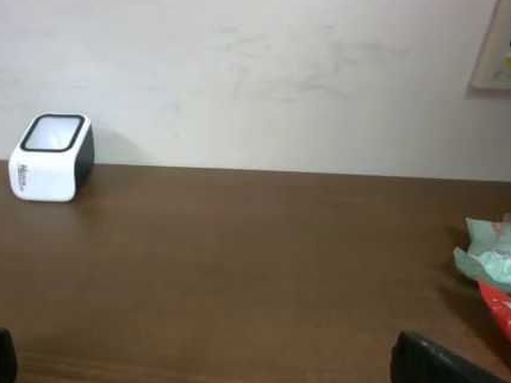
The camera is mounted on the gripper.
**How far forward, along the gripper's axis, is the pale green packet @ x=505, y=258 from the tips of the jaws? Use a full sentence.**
Projected onto the approach axis, the distance from the fingertips to the pale green packet @ x=505, y=258 comes to 23.2 centimeters.

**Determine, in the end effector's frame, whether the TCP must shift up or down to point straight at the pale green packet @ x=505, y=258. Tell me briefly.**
Move the gripper down.

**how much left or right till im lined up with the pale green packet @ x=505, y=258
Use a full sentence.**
I need to move sideways to line up with the pale green packet @ x=505, y=258, and the move is 27.9 centimeters right.

